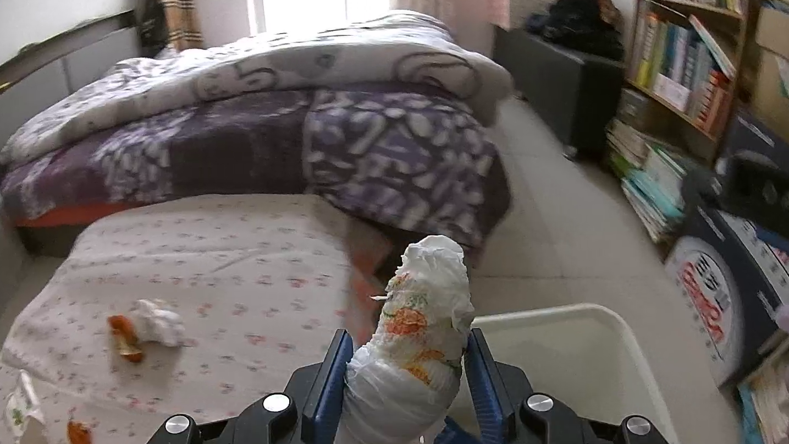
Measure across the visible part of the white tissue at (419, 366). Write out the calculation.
Actual size: about 3.4 cm
Edge pixels: (366, 344), (459, 383)
Size in pixels = sqrt((459 - 366)^2 + (383 - 344)^2) = 101 px
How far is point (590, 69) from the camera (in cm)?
85.1
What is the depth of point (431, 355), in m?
0.108
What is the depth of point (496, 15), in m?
1.711
